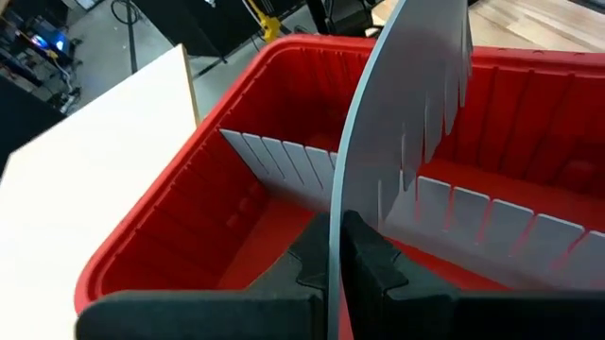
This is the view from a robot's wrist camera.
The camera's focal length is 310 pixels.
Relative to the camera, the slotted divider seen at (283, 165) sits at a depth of 0.41 m.
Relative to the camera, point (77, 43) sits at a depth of 4.16 m.
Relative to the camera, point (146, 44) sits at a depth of 3.27 m.
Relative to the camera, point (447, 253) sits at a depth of 0.38 m.
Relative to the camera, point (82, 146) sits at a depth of 0.89 m.
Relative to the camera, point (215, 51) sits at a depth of 2.46 m.
